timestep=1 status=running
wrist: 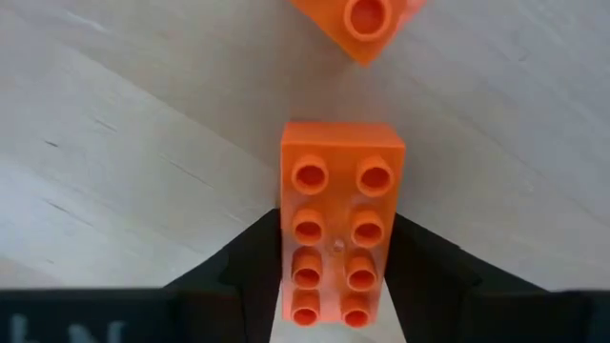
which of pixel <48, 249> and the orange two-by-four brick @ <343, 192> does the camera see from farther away pixel <48, 249>
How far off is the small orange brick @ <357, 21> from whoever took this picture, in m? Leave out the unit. 0.066
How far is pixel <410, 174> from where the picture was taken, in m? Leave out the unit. 0.098
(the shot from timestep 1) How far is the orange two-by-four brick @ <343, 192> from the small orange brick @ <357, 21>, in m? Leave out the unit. 0.041
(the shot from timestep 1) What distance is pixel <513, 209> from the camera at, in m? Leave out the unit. 0.102
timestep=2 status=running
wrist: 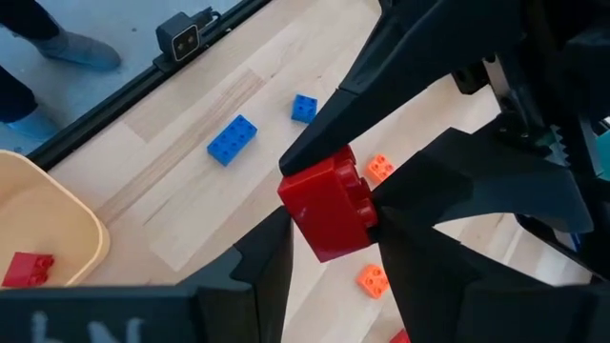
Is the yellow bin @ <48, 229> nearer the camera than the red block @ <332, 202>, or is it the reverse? red block
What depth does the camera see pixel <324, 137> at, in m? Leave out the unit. 0.098
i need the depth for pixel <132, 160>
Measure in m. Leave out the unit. 0.381
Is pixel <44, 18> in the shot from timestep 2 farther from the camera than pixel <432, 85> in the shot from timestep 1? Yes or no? yes
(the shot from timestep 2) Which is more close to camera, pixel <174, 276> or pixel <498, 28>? pixel <498, 28>
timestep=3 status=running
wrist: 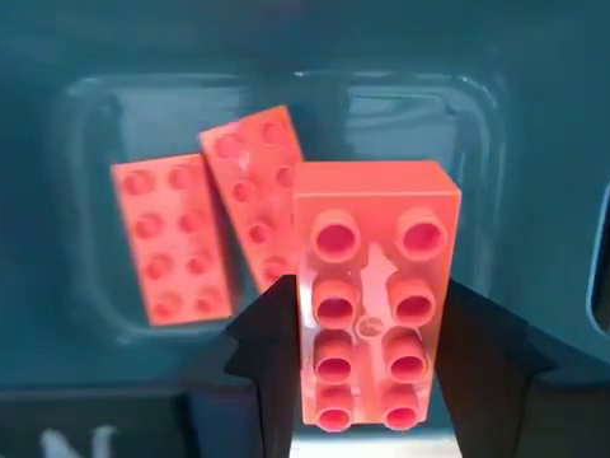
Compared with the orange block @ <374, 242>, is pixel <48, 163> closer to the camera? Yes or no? no
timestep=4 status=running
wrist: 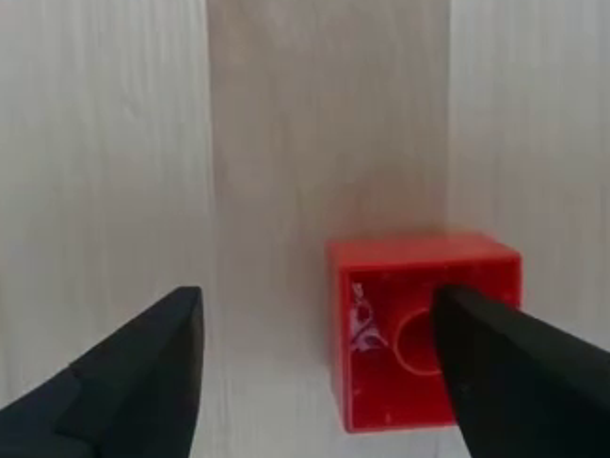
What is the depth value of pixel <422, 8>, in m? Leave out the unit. 0.119
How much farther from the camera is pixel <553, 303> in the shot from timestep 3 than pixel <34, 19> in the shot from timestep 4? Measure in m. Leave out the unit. 0.035
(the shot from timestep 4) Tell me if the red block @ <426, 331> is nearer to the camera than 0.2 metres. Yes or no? yes
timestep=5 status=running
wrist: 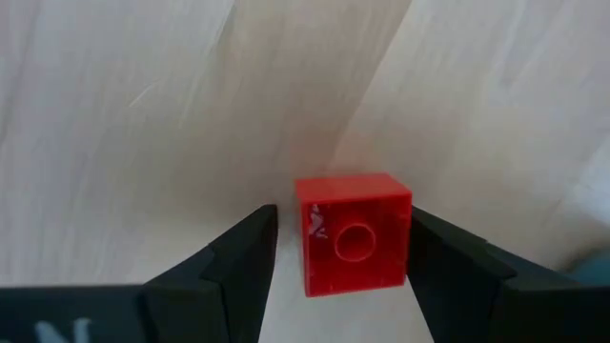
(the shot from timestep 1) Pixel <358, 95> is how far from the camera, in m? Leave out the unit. 0.089
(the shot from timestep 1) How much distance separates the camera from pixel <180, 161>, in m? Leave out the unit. 0.100
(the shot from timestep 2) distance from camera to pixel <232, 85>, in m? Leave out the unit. 0.442
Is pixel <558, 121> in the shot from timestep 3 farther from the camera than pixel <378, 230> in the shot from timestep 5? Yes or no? yes
